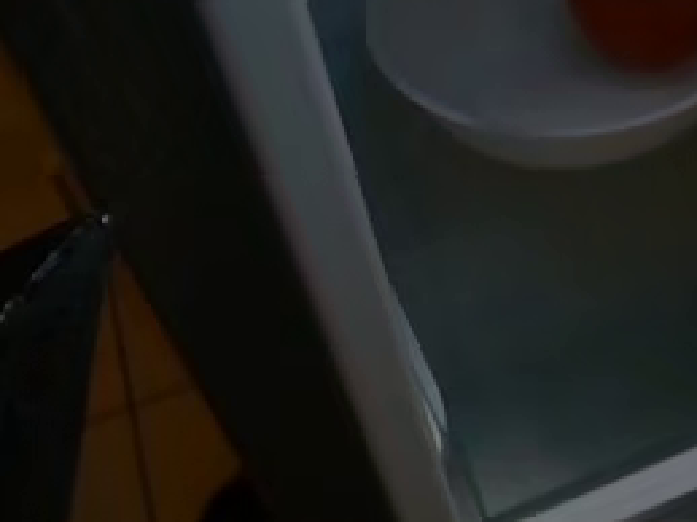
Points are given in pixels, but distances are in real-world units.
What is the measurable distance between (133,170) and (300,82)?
2.9 cm

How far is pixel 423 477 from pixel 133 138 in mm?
110

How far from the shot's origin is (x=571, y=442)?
380mm

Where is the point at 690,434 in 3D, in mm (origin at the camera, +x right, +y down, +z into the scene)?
(114, 57, 369)

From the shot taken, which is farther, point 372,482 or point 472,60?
point 472,60

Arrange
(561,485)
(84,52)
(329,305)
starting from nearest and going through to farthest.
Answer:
(84,52)
(329,305)
(561,485)

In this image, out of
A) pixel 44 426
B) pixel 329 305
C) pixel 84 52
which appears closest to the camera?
pixel 44 426

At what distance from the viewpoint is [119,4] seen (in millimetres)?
145

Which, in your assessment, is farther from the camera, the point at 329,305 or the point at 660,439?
the point at 660,439

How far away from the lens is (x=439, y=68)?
1.419 ft

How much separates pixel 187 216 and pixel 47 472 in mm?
86

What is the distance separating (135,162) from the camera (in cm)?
16.5

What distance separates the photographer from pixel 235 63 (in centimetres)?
15.4

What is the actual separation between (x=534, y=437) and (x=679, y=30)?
0.168 meters

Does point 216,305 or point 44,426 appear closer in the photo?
point 44,426

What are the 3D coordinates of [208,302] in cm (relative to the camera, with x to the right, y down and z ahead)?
(-2.4, 0.7, 18.9)

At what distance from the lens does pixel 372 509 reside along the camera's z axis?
9.50 inches

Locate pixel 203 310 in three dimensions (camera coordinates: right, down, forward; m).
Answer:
(-0.025, 0.008, 0.190)

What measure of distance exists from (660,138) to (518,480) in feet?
0.434

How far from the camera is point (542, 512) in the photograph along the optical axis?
1.160ft

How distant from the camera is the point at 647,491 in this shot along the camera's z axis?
344mm

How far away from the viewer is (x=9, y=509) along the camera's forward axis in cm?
8.3

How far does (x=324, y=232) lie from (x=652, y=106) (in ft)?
0.901
